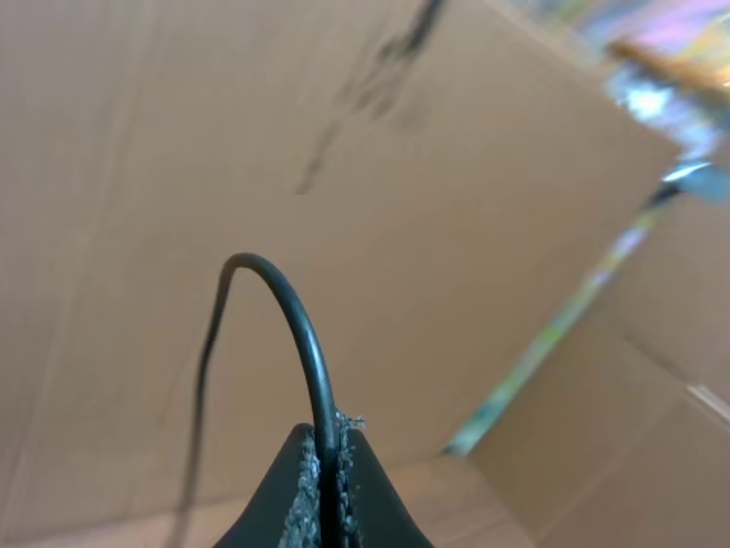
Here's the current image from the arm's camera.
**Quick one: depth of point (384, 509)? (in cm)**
6.2 cm

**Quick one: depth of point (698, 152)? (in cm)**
89.6 cm

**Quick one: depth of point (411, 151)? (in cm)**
54.9 cm

